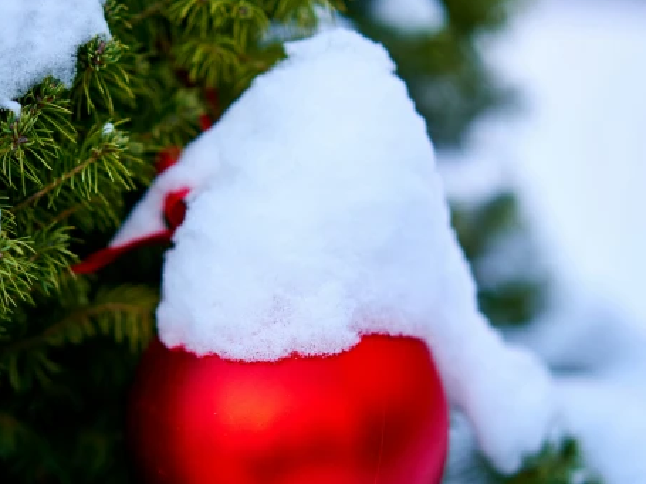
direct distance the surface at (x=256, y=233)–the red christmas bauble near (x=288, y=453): 5.6 centimetres
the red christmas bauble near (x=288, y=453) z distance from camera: 29.5 centimetres
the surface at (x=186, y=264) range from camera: 30.8 centimetres
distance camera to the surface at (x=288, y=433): 29.3 centimetres
